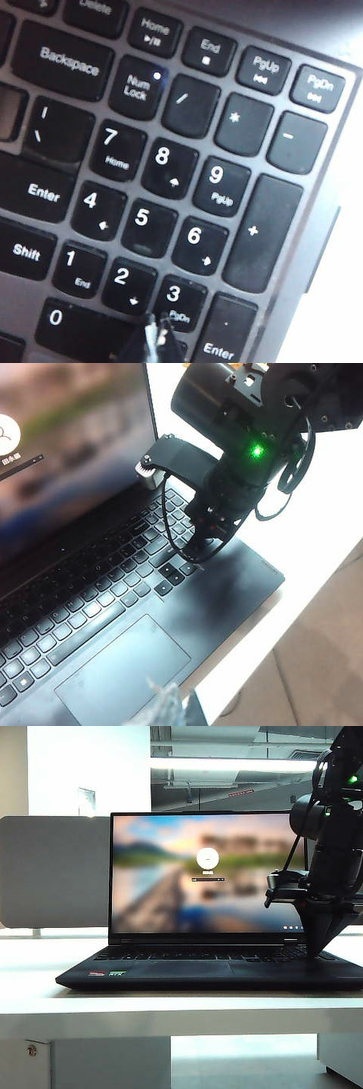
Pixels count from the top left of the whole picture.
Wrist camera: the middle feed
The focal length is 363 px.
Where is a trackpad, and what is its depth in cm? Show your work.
Location: (118, 676)
Edge pixels: (98, 653), (144, 703)
Size in the image = sqrt((144 - 98)**2 + (703 - 653)**2) = 68 px
Actual size ~ 7.3 cm
Depth = focal length * actual size / size in the image = 363 * 7.3 / 68 = 39.0 cm
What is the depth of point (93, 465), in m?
0.435
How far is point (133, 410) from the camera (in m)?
0.435
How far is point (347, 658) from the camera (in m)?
1.227
